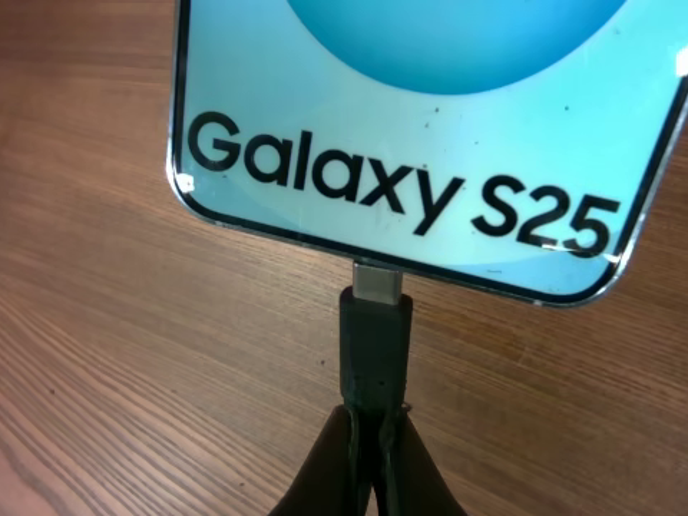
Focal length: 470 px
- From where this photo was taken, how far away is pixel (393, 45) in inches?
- 2.4 in.
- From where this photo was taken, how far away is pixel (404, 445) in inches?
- 2.9 in.
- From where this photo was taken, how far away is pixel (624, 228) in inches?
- 2.3 in.
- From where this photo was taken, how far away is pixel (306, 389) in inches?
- 12.6 in.
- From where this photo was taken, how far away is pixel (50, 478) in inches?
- 15.3 in.
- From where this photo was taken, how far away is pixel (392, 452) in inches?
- 2.8 in.
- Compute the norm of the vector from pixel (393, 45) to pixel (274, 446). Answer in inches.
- 12.1 in.
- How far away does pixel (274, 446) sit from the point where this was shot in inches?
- 12.6 in.
